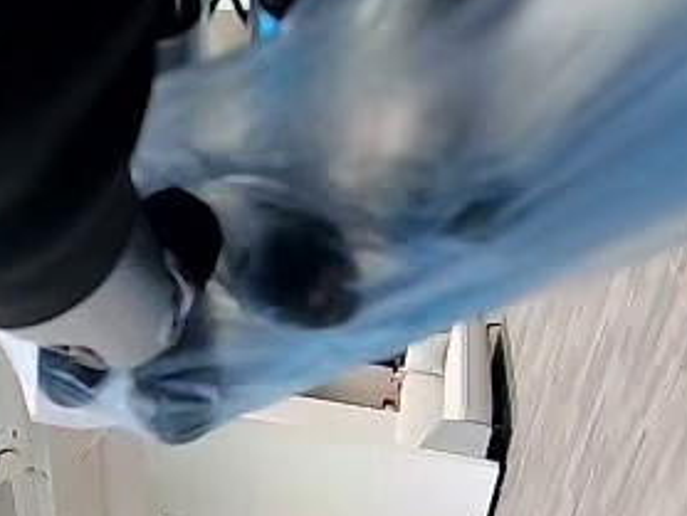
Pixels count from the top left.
The point at [656, 228] from the point at [166, 383], distance? Answer in inches. Round it. Use a full sentence. Answer: The point at [656, 228] and the point at [166, 383] are 3 inches apart.
From this vantage point, how far off is the point at [656, 228]? Answer in inches. Round it. Use a full sentence. Answer: Seen from the camera, the point at [656, 228] lies at a depth of 4 inches.
Distance, the point at [245, 253] to the point at [633, 156]? Answer in inches. Round it. Use a full sentence. Answer: Measured in 3D, the distance from the point at [245, 253] to the point at [633, 156] is 2 inches.
Please determine how far apart the point at [446, 238] and the point at [105, 270] are. Answer in inches. Round it. Use a full sentence. Answer: distance from the point at [446, 238] to the point at [105, 270] is roughly 2 inches
